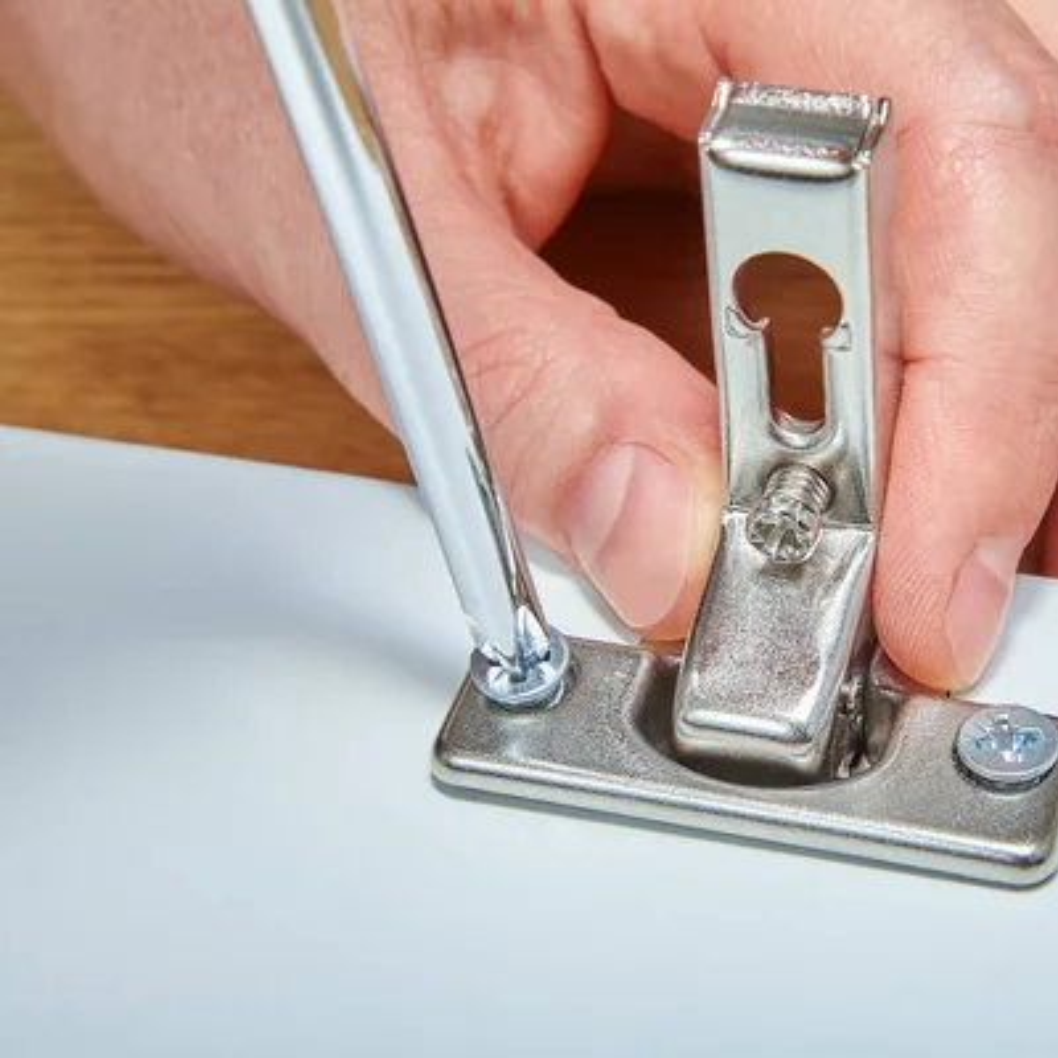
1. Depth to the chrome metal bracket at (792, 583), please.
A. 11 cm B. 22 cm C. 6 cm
B
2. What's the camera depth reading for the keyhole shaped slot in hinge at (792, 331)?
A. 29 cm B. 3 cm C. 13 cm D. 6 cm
A
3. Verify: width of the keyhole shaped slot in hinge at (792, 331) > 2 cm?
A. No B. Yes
A
